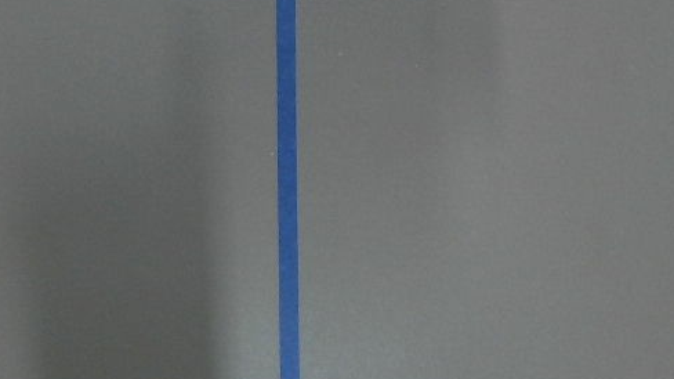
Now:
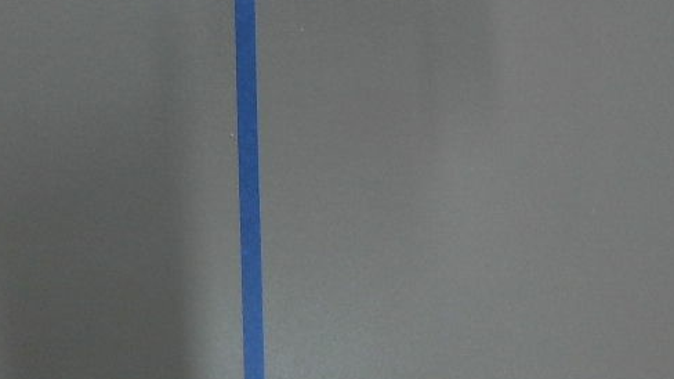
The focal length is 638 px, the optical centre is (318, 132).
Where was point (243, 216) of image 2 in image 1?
[282, 232]
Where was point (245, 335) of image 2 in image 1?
[281, 347]
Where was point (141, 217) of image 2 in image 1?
[184, 231]
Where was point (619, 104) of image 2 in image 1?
[647, 129]
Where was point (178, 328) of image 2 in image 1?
[218, 339]
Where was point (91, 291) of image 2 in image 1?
[136, 301]
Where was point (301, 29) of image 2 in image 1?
[340, 54]
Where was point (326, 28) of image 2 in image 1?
[363, 52]
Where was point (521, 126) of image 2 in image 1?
[551, 149]
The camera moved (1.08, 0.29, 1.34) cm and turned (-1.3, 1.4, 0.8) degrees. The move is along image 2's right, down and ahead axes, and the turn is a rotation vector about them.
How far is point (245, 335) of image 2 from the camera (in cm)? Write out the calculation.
Same point in image 1: (281, 347)
Lens distortion: small
With the camera's turn undone = (281, 347) rotated by (1.3, -1.4, -0.8) degrees = (269, 332)
Shift in x = 269 − 245 = 24 px
Pixels from centre = 269 − 318 = -49 px
Depth = (focal length × move right − pixels from centre × move ahead) ÷ shift = (638 × 1.08 − (-49) × 1.34) ÷ 24 = (689.04 − (-65.66)) ÷ 24 = 754.7 ÷ 24 = 31.4 cm
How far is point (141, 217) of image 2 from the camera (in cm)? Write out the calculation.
Same point in image 1: (184, 231)
Lens distortion: small
With the camera's turn undone = (184, 231) rotated by (1.3, -1.4, -0.8) degrees = (169, 219)
Shift in x = 169 − 141 = 28 px
Pixels from centre = 169 − 318 = -149 px
Depth = (focal length × move right − pixels from centre × move ahead) ÷ shift = (638 × 1.08 − (-149) × 1.34) ÷ 28 = (689.04 − (-199.66)) ÷ 28 = 888.7 ÷ 28 = 31.7 cm
